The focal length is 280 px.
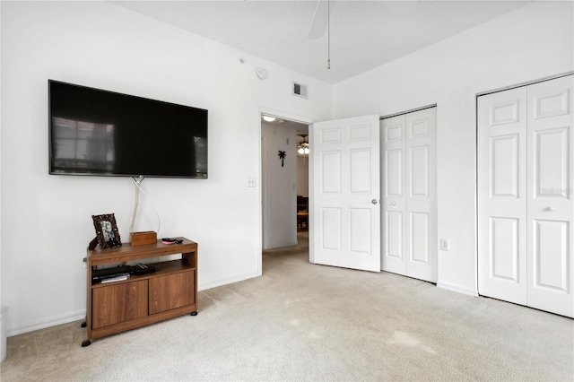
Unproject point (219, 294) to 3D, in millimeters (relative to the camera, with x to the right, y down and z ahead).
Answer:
(-681, 1042, 2785)

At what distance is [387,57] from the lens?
343cm

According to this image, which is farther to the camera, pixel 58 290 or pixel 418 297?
pixel 418 297

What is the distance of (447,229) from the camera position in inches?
118

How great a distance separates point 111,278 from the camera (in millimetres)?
1988

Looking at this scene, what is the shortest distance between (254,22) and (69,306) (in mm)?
2979

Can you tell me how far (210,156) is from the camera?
3.03 meters

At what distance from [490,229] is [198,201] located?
2944 millimetres

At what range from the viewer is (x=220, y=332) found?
6.67ft

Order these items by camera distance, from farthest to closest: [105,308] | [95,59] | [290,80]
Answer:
[290,80]
[95,59]
[105,308]

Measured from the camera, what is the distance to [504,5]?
2.46 metres

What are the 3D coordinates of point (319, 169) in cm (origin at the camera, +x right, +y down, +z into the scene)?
(47, -30, 400)

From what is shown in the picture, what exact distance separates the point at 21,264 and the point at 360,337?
252 cm

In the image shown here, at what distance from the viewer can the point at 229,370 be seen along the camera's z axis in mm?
1594

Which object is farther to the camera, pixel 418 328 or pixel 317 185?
pixel 317 185

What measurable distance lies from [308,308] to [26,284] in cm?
218

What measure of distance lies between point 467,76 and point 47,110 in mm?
3797

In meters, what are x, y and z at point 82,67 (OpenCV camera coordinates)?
(-1.70, -1.03, 2.30)

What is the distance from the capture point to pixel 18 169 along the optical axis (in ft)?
6.66

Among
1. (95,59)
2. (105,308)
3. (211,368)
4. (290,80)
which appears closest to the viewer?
(211,368)

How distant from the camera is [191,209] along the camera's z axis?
286 centimetres

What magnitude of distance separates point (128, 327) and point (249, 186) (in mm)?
1836
